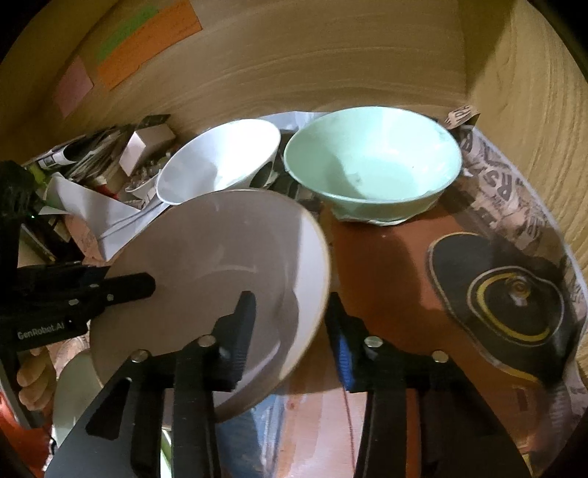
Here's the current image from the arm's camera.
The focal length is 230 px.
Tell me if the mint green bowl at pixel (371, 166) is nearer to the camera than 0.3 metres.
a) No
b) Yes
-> b)
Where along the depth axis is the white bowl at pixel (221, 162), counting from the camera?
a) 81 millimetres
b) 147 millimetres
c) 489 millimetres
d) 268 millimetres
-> d)
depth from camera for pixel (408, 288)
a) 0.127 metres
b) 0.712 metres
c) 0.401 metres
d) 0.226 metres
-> a)
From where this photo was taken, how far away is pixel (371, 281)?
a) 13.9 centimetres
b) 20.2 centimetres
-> a)
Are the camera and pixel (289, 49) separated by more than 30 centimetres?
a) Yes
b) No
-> b)
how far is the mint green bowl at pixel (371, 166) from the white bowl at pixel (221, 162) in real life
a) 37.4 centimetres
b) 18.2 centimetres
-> b)
